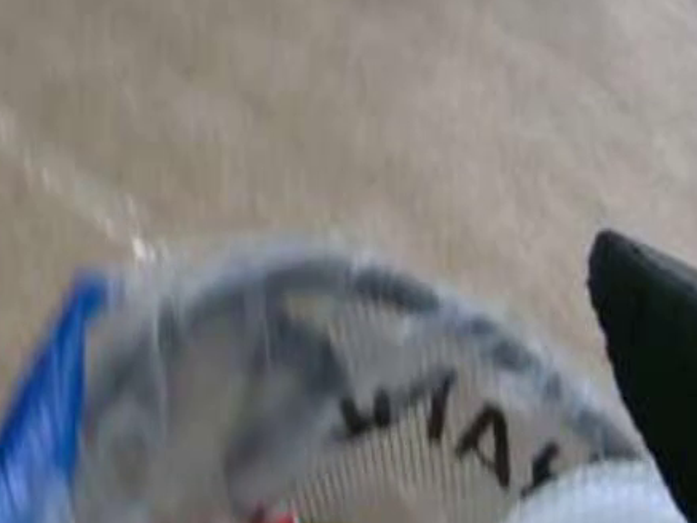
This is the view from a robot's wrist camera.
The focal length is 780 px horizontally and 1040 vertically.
**Which is nearer in depth, the spot at pixel (366, 369) or the spot at pixel (570, 259)?**
the spot at pixel (366, 369)

**Report the depth value at the trash bin at (356, 432).**
about 10.1in

**camera to the spot at pixel (515, 292) distance pls**
about 34.5in

**Tell me the distance between the camera and the spot at pixel (271, 455).**
about 9.8in

**Estimate the distance between the camera and the spot at pixel (554, 134).**
about 48.3in

**distance from camera to the spot at pixel (94, 251)?**
about 22.6in

